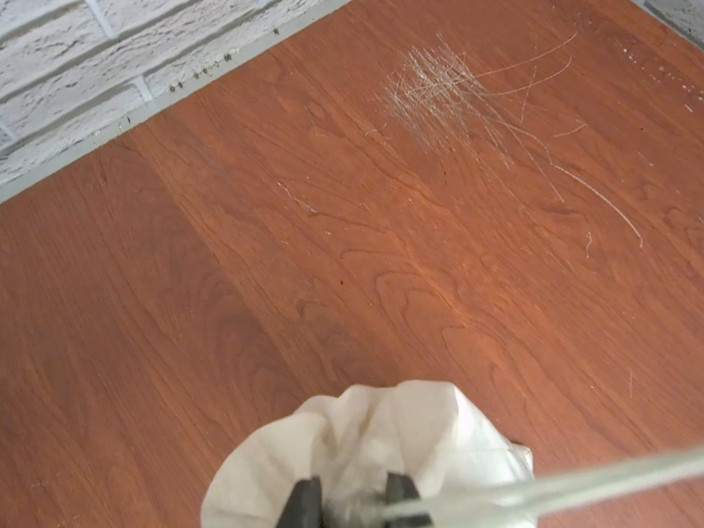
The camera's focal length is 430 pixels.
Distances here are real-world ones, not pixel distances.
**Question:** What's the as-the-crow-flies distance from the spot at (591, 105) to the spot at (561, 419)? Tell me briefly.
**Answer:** roughly 0.318 m

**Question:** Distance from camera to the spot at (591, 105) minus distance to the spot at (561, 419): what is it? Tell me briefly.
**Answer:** The spot at (591, 105) is 0.109 m farther back.

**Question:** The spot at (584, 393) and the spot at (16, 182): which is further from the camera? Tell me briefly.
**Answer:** Farther: the spot at (16, 182)

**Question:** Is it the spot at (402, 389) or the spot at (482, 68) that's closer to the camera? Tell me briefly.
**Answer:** Should be the spot at (402, 389).

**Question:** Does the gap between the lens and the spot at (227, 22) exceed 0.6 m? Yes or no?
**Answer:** No

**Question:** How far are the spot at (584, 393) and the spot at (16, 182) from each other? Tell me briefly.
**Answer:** Just about 0.580 m.

